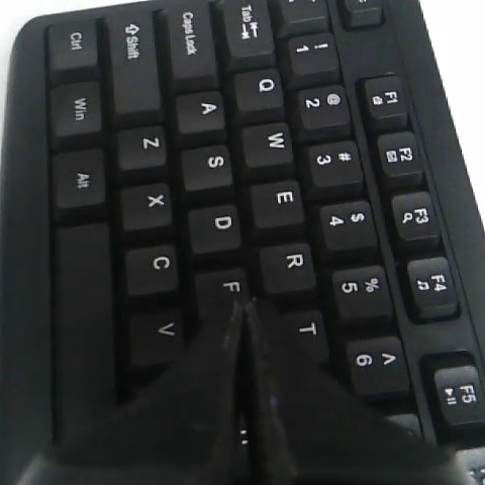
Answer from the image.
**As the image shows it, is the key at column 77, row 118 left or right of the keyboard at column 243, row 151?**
left

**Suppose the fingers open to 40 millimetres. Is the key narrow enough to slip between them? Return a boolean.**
true

